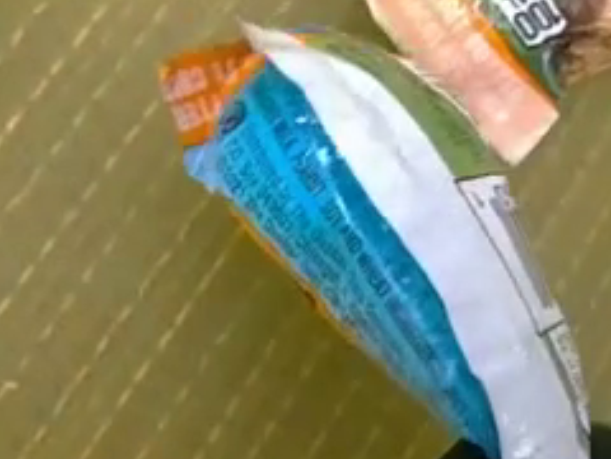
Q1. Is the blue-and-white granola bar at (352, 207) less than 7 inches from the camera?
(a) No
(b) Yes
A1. b

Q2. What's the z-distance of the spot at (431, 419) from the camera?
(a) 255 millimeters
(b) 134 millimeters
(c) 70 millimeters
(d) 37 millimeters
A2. b

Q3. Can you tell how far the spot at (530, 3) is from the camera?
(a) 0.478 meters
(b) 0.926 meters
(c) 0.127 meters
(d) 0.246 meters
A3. c

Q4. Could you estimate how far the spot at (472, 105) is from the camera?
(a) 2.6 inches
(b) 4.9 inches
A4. b

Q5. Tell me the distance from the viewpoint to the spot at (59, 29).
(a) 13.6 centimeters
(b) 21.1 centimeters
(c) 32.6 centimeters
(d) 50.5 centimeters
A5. a

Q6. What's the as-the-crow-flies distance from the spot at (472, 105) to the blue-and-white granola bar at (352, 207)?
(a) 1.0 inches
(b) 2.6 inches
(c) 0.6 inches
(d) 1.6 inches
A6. d

